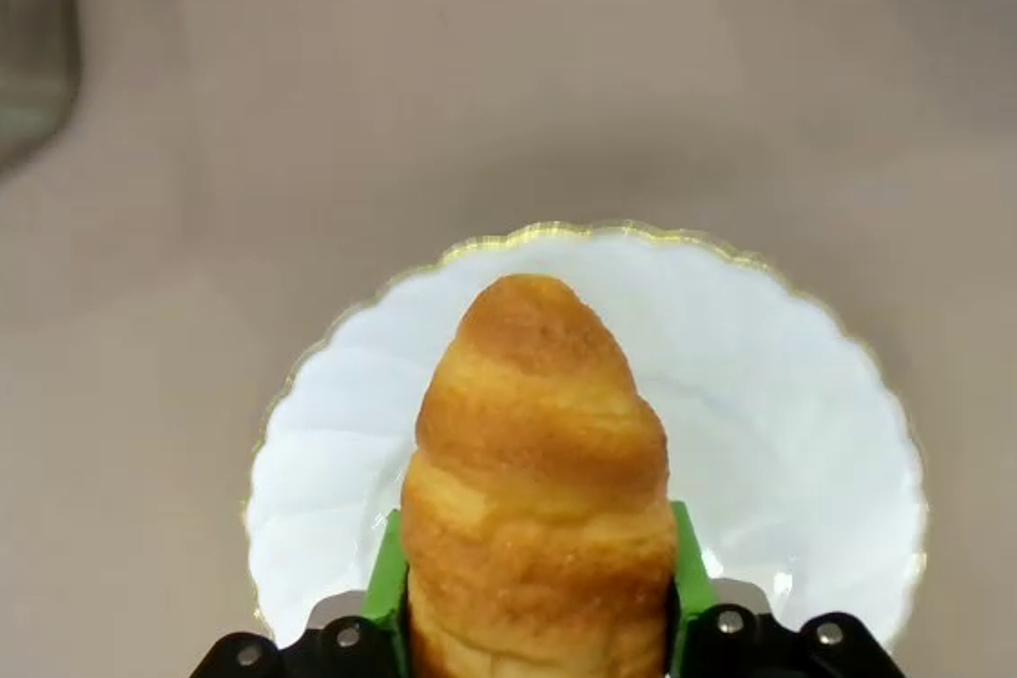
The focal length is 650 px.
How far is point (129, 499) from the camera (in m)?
0.223
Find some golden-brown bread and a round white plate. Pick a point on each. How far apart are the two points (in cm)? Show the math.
Golden-brown bread: pixel (541, 497), depth: about 10.7 cm
Round white plate: pixel (796, 443), depth: about 17.5 cm
Gap across the image: about 7.8 cm
Depth gap = 17.5 - 10.7 = 6.8 cm
Straight-line distance = sqrt(gap across the image^2 + depth gap^2) = sqrt(7.8^2 + 6.8^2) = 10.3 cm
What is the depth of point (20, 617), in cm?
25.9
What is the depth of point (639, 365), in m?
0.175
